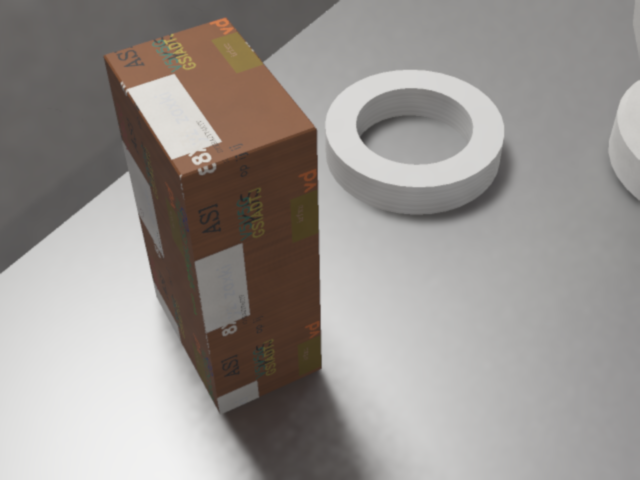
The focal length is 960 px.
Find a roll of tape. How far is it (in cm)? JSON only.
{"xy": [408, 180], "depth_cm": 58.6}
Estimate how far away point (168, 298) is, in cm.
51.6
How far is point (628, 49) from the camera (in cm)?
71.2
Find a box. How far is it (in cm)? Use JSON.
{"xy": [224, 206], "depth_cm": 39.8}
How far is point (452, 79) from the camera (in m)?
0.652
